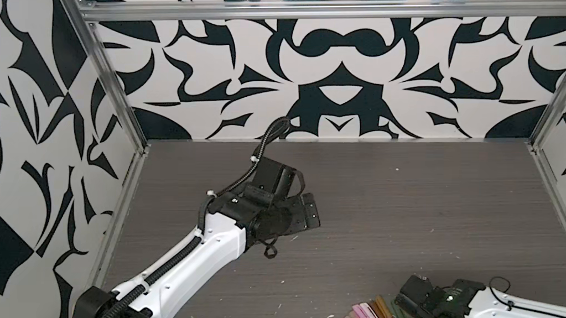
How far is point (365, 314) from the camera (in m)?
0.892
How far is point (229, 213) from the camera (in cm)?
59.7
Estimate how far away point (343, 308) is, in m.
0.908
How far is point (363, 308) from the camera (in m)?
0.901
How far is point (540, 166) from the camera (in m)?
1.239
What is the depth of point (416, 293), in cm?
69.8
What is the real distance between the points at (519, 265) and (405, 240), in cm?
26.6
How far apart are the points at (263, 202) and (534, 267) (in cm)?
69.2
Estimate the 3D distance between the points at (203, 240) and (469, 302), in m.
0.386
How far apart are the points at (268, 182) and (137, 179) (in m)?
0.689
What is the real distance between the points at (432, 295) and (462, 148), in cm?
68.2
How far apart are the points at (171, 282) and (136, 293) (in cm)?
4.2
